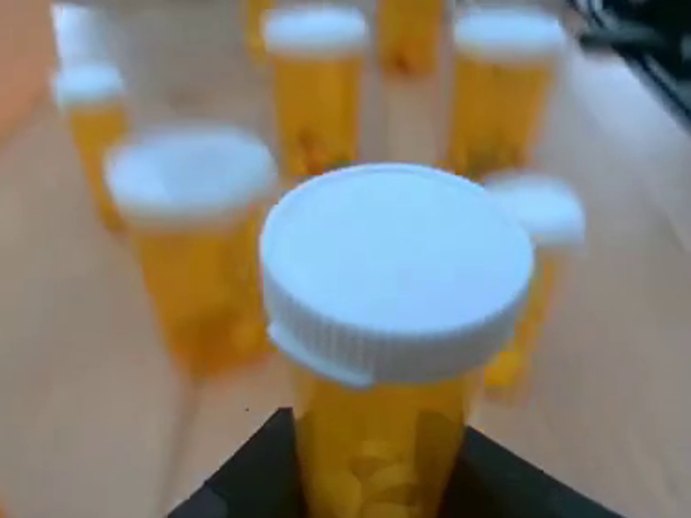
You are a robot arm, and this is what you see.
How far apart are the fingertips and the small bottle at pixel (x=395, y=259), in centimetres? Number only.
6.1

